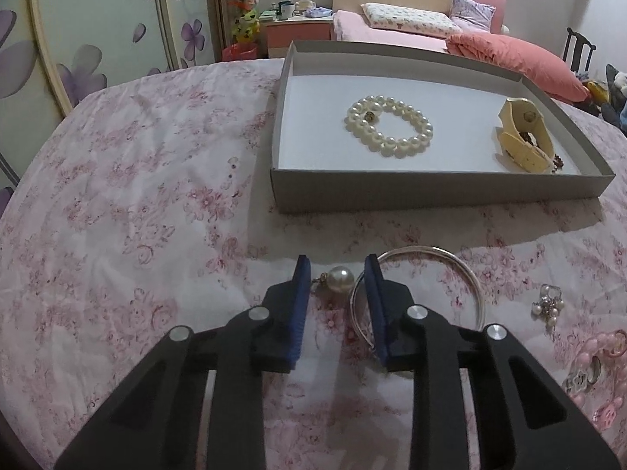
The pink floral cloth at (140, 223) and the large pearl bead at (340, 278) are 13.1 centimetres apart.
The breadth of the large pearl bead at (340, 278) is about 1.3 centimetres.
